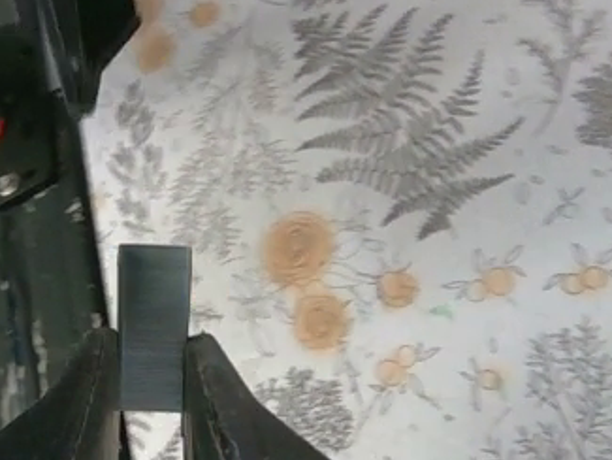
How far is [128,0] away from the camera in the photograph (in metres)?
0.215

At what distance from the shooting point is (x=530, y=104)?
39.5 centimetres

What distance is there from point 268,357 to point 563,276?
0.448ft

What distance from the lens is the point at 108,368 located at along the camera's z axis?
11.6 cm

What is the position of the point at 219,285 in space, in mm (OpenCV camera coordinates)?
(-46, 29, 425)

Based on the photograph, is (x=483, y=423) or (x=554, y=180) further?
(x=554, y=180)

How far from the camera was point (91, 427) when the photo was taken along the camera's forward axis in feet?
0.303

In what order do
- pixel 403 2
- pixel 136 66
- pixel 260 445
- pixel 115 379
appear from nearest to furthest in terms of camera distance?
pixel 260 445 < pixel 115 379 < pixel 403 2 < pixel 136 66

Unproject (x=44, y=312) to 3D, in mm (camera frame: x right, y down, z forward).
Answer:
(-155, 48, 464)

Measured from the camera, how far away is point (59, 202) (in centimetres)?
49.0

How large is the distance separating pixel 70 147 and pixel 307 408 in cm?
23.5

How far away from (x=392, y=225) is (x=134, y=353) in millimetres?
266

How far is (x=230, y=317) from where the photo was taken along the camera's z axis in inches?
16.36

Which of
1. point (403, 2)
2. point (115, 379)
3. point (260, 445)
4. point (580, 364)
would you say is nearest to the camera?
point (260, 445)

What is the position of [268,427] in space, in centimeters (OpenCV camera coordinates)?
(-0.5, 2.3, 9.6)

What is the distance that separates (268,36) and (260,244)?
0.419 feet

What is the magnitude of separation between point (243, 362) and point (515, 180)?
151 millimetres

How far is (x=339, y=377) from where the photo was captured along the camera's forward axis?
1.251 ft

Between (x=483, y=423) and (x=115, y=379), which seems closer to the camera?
(x=115, y=379)

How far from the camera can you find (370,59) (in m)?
0.439

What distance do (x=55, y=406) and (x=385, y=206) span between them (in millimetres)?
315

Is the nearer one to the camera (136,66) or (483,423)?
(483,423)

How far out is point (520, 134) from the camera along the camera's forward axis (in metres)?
0.391
